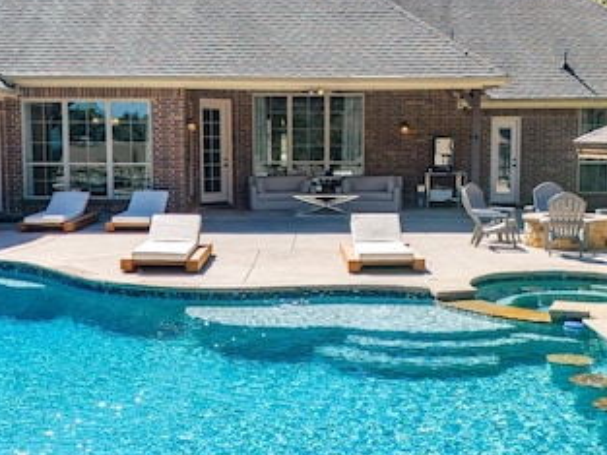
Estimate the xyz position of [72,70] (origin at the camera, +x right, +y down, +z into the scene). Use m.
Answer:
(-4.58, -3.12, 17.12)

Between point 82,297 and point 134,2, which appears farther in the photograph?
point 134,2

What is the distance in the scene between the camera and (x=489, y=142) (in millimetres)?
20147

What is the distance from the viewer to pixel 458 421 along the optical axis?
269 inches

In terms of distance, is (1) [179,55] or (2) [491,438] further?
(1) [179,55]

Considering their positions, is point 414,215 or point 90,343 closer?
point 90,343

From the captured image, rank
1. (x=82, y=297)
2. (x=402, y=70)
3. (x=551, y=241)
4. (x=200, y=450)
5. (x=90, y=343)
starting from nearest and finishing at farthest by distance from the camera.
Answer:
(x=200, y=450) < (x=90, y=343) < (x=82, y=297) < (x=551, y=241) < (x=402, y=70)

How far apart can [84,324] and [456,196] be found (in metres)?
11.7

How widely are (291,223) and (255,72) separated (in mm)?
3063

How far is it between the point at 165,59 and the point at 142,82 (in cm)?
88

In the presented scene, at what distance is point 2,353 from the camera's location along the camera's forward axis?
8.80 m

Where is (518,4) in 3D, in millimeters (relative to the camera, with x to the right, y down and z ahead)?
(5595, -5797, 22461)

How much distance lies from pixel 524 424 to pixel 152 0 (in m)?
15.0

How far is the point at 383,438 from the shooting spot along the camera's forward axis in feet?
21.2

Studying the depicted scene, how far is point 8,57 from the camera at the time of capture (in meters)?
17.6

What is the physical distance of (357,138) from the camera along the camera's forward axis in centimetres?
2007

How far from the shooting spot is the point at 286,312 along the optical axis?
33.7 ft

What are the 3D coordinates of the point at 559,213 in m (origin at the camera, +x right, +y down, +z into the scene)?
(3.96, -0.21, 13.34)

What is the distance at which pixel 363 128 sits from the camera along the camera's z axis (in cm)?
1997

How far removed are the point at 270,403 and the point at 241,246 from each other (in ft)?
22.8

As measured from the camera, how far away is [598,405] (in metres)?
7.18

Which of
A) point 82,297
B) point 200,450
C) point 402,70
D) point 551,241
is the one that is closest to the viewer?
point 200,450

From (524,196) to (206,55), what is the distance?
8.03 meters
